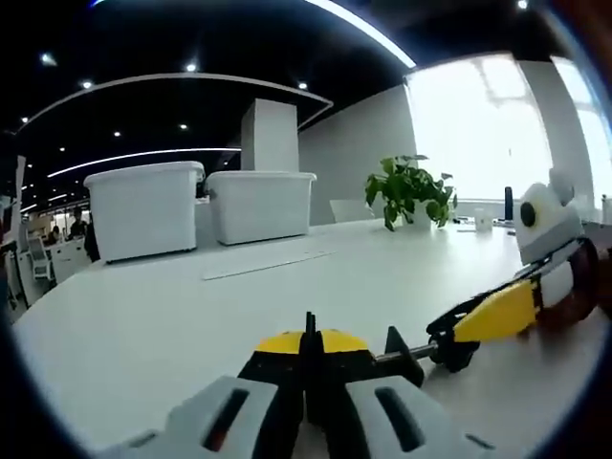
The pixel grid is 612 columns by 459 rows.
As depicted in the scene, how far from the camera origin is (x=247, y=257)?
0.464 meters

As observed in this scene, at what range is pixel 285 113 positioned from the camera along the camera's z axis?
9.318 feet

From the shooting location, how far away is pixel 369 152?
2.808 metres

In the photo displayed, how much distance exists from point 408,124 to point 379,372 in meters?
2.849

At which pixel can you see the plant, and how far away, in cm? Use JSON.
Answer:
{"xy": [406, 191], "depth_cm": 72.2}

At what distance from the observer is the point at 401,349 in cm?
8.7

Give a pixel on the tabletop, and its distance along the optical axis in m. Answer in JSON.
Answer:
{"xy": [287, 295], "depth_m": 0.250}

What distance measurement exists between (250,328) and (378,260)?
28.7 cm

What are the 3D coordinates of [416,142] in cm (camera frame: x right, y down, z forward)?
(130.3, -112.5, 210.1)

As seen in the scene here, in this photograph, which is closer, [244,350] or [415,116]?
[244,350]

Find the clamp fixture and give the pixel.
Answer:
[311, 349]

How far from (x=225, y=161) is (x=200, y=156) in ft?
2.562

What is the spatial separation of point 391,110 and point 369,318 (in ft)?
9.924

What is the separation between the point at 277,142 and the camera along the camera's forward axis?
2.806 meters

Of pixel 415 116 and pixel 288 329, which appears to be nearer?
pixel 288 329

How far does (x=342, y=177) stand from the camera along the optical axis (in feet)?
11.007

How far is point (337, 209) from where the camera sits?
4.778 feet

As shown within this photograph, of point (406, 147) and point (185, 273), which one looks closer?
point (185, 273)

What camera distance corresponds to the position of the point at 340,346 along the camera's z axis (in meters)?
0.082

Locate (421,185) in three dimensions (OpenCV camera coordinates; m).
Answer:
(0.430, -0.185, 0.699)
